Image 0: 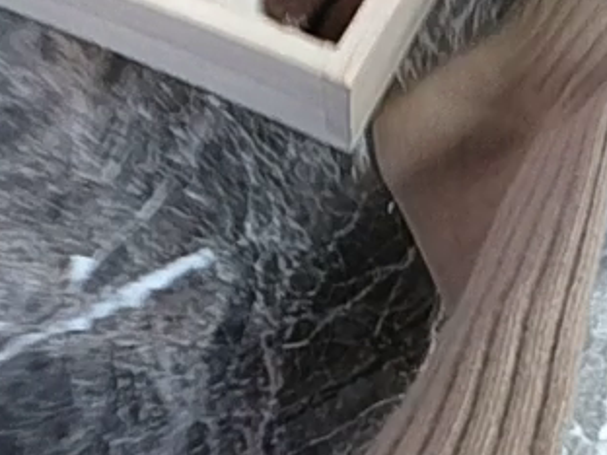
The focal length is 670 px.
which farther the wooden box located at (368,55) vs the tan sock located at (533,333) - the wooden box
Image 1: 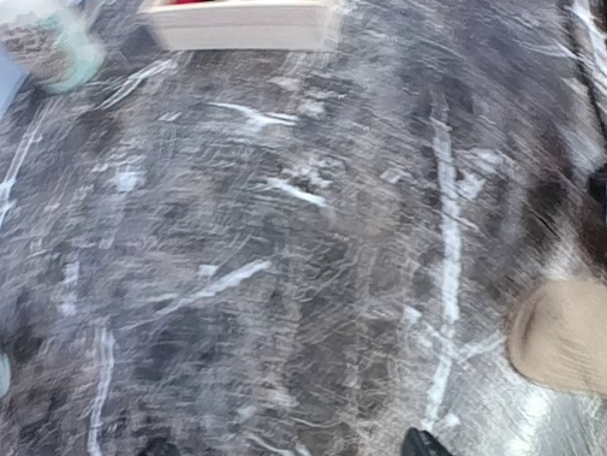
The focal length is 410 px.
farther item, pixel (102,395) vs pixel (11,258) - pixel (11,258)
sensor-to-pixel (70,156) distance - 34.3 centimeters
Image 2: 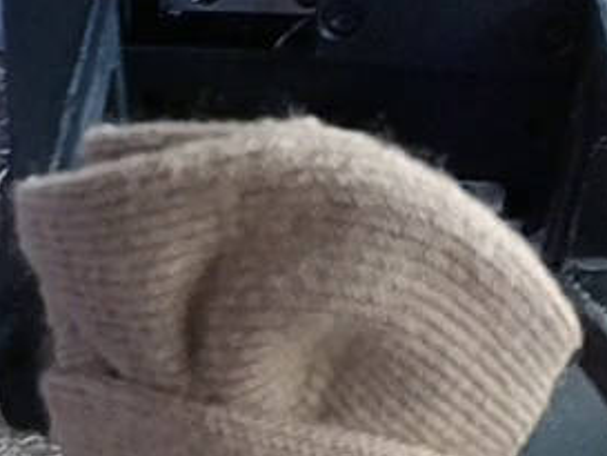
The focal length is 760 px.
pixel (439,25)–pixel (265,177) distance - 9.4 centimeters
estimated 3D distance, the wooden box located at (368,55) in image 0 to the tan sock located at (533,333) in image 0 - 7.1 centimeters
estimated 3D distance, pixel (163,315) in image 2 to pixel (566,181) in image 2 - 10.9 centimeters
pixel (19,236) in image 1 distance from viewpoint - 32.4 centimeters
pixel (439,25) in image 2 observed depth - 13.7 centimeters
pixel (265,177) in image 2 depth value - 5.4 centimeters
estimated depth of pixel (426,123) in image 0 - 18.6 centimeters
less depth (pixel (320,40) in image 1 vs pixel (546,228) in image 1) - pixel (546,228) in image 1
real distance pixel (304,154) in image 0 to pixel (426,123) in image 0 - 3.7 centimeters
